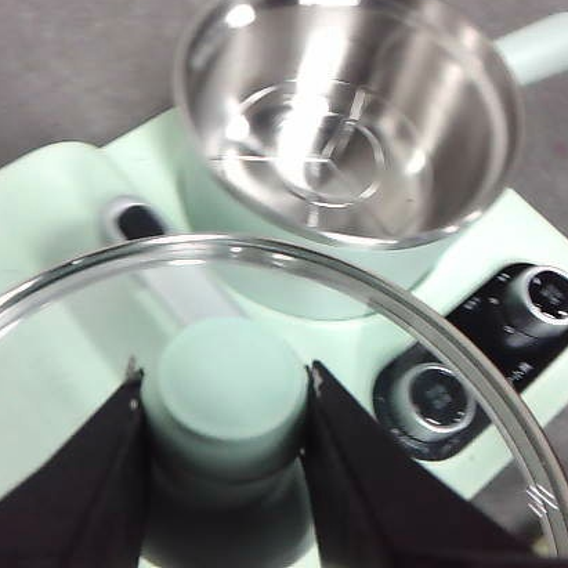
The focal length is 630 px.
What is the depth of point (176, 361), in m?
0.109
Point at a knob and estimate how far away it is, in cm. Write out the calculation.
Pixel: (541, 301)
Edge pixels: (522, 273), (559, 331)
Apparent size = sqrt((559 - 522)^2 + (331 - 273)^2) = 69 px
True size ≈ 3.3 cm
Depth = focal length * true size / apparent size = 630 * 3.3 / 69 = 30.1 cm
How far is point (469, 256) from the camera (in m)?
0.347
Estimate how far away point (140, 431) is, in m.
0.097
